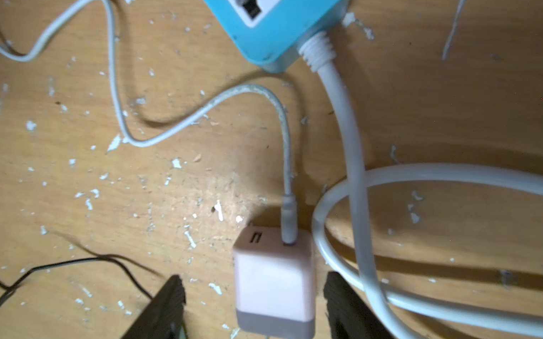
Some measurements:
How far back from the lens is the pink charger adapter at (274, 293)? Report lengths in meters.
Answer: Roughly 0.118 meters.
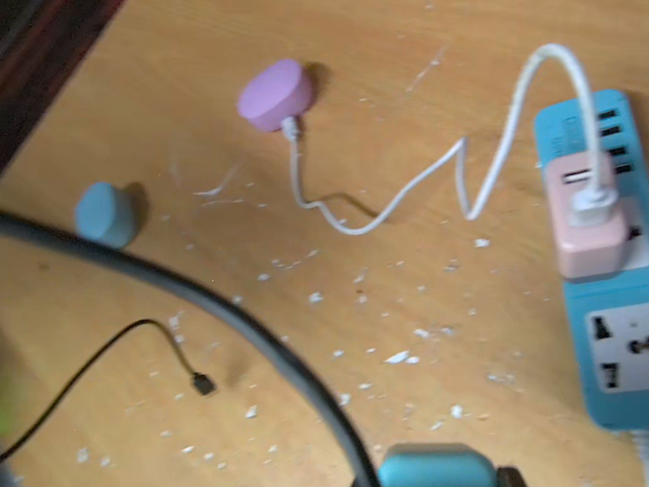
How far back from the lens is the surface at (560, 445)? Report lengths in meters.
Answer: Roughly 0.188 meters.
